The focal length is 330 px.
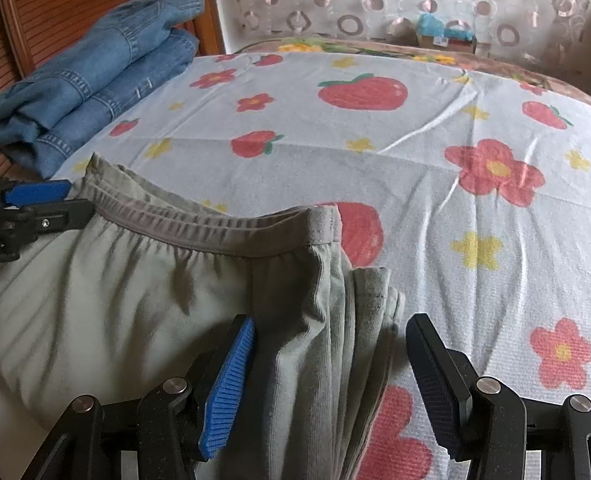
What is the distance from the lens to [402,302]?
0.123m

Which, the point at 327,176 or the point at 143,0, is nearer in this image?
the point at 327,176

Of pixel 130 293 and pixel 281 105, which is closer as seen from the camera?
pixel 130 293

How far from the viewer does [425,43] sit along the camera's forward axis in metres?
1.408

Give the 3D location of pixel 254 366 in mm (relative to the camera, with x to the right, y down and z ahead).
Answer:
(-14, 42, 106)

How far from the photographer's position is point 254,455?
0.087 m

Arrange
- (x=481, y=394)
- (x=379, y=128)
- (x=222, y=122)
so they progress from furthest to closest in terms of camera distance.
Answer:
(x=222, y=122), (x=379, y=128), (x=481, y=394)

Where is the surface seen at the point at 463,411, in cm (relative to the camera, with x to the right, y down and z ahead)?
(3.9, 4.2, 6.4)

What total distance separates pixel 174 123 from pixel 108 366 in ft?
0.727

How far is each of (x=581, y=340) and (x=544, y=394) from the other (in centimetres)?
3.3

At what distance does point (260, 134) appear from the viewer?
0.759ft

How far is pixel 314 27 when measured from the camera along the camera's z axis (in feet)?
5.720

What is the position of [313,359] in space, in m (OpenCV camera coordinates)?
(0.005, 0.037, 0.098)

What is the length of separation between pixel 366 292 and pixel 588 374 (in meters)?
0.106

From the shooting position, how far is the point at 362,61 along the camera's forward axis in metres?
0.315

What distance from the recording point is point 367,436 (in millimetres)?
94

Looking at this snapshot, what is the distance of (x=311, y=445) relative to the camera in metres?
0.088

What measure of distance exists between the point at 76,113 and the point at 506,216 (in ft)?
1.227

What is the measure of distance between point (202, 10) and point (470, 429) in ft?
1.643

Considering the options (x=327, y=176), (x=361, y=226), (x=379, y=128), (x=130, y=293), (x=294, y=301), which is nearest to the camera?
(x=294, y=301)

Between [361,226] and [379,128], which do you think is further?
[379,128]

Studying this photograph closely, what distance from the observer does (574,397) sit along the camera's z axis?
0.181 feet

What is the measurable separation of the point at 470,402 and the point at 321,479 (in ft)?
0.170
